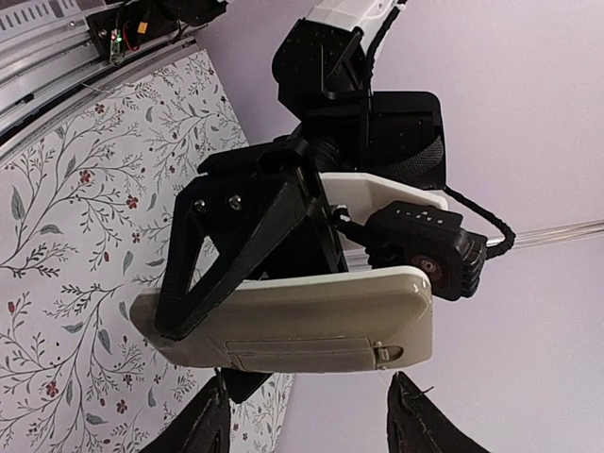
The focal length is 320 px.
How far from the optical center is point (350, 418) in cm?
61.3

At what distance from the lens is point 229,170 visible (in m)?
0.153

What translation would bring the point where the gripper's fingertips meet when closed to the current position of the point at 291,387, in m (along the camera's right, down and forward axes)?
(-0.031, 0.341, 0.617)

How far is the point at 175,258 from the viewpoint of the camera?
0.433 feet

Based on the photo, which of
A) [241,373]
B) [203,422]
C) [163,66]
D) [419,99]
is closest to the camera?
[203,422]

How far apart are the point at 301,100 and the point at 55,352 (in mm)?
330

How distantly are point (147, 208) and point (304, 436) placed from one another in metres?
0.576

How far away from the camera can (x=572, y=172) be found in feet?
1.999

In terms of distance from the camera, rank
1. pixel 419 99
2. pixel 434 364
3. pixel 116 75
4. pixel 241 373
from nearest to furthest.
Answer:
pixel 241 373 < pixel 419 99 < pixel 116 75 < pixel 434 364

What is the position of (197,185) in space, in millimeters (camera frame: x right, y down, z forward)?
(-52, -19, 153)

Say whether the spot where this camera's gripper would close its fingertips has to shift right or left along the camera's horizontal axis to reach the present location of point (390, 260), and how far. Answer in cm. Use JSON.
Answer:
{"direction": "right", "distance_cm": 3.8}

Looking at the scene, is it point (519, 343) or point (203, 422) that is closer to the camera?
point (203, 422)

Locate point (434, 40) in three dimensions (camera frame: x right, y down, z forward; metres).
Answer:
(0.252, -0.354, 0.515)

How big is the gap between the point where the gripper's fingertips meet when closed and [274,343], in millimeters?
23

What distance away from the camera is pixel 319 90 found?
0.699 ft

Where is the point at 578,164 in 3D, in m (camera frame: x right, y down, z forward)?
(0.686, -0.149, 0.591)

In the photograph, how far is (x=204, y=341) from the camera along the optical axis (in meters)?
0.122

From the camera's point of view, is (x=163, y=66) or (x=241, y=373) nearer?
(x=241, y=373)

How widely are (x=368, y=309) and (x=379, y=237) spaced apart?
47 mm

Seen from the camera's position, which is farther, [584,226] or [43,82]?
[584,226]

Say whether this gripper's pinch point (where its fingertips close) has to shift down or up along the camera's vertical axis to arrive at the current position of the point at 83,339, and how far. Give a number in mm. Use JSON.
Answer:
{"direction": "down", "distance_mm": 71}

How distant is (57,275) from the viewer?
10.22 inches

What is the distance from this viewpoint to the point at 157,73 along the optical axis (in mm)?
431

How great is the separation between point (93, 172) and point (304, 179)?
0.984ft

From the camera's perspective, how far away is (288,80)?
0.732ft

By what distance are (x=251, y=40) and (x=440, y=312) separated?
0.765 m

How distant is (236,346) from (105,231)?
29.6 centimetres
